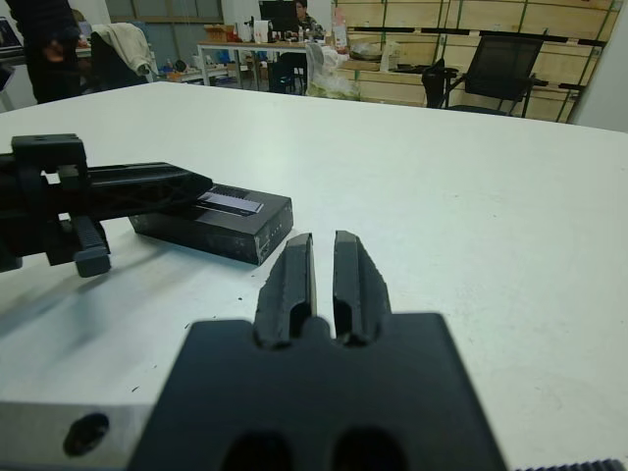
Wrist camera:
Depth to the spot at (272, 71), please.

That's 3490 mm.

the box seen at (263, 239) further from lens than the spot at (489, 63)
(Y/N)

N

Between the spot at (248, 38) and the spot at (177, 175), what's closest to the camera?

The spot at (177, 175) is closer to the camera.

